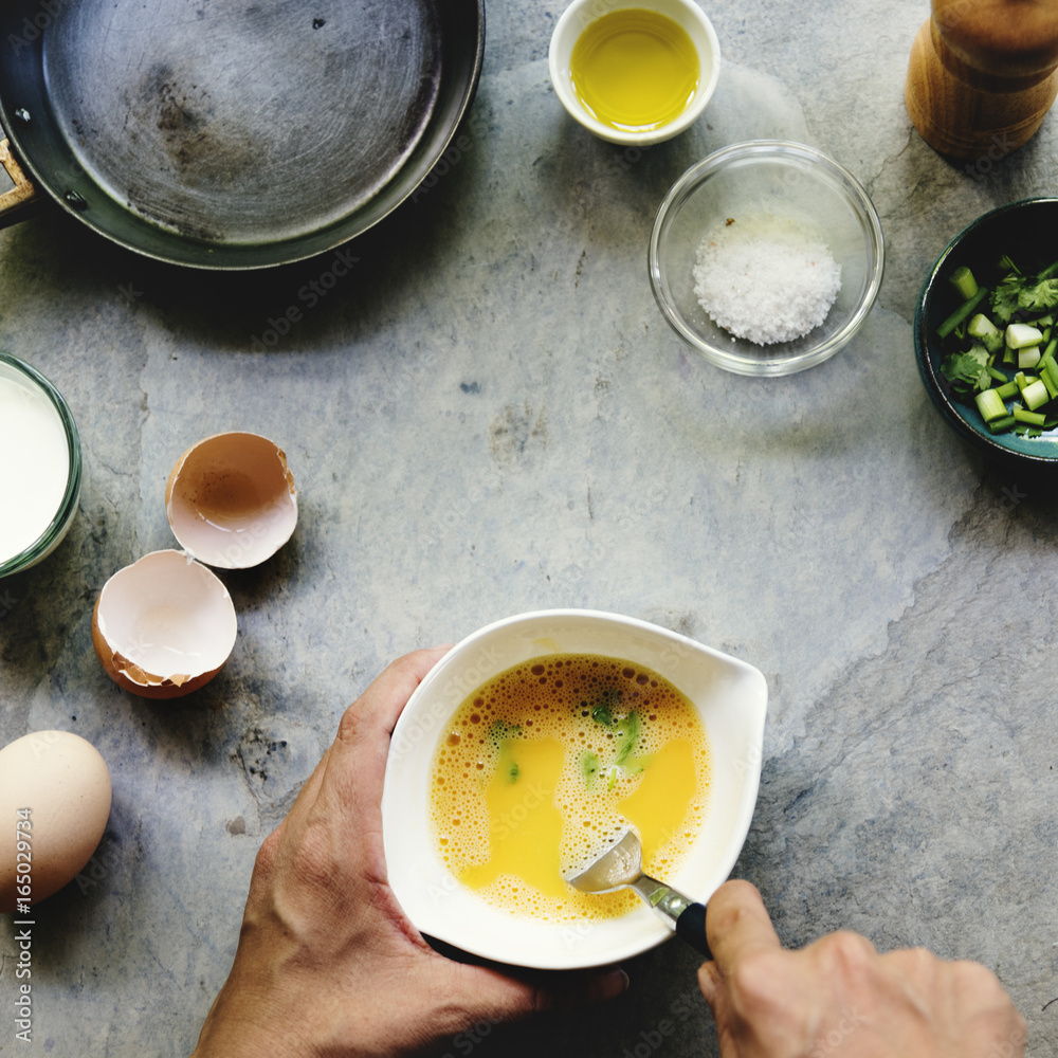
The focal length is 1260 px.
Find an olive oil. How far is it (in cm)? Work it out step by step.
Pixel: (635, 69)
Endpoints: (571, 55), (697, 84)
Apparent span = √((697 − 571)² + (84 − 55)²) = 129 px
Actual span ≈ 4.0 cm
Distance = focal length × actual span ÷ apparent span = 1260 × 4.0 ÷ 129 = 39.1 cm
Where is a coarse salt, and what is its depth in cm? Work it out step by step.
Pixel: (765, 279)
Endpoints: (696, 263), (837, 295)
Apparent span = √((837 − 696)² + (295 − 263)²) = 145 px
Actual span ≈ 4.5 cm
Distance = focal length × actual span ÷ apparent span = 1260 × 4.5 ÷ 145 = 39.1 cm
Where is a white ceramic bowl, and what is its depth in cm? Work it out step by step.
Pixel: (503, 651)
Endpoints: (398, 895), (750, 667)
Apparent span = √((750 − 398)² + (895 − 667)²) = 419 px
Actual span ≈ 11.4 cm
Distance = focal length × actual span ÷ apparent span = 1260 × 11.4 ÷ 419 = 34.3 cm
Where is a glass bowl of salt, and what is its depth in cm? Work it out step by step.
Pixel: (766, 256)
Endpoints: (713, 364), (817, 150)
Apparent span = √((817 − 713)² + (364 − 150)²) = 238 px
Actual span ≈ 7.4 cm
Distance = focal length × actual span ÷ apparent span = 1260 × 7.4 ÷ 238 = 39.2 cm
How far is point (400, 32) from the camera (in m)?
0.400
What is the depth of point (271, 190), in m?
0.400
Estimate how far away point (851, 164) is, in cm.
39.7
